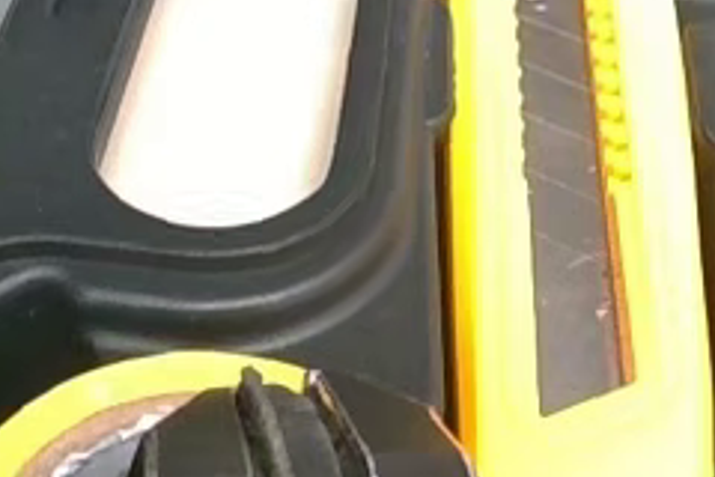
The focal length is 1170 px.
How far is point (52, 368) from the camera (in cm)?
12.3
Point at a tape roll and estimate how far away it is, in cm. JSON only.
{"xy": [111, 403], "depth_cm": 9.9}
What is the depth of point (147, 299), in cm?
12.1
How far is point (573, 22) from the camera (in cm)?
15.4
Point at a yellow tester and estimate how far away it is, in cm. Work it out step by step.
Location: (582, 347)
Endpoints: (452, 193), (693, 181)
Apparent size = √((693 − 452)² + (193 − 181)²) = 241 px
Actual size ≈ 2.7 cm
Depth = focal length × actual size ÷ apparent size = 1170 × 2.7 ÷ 241 = 13.1 cm
